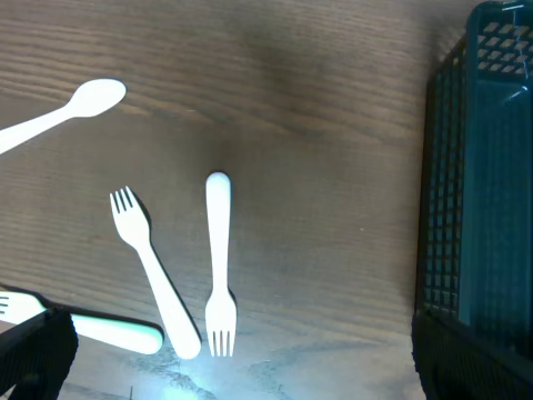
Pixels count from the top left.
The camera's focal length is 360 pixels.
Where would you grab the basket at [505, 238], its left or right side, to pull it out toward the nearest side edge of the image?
Right.
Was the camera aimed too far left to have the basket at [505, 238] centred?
Yes.
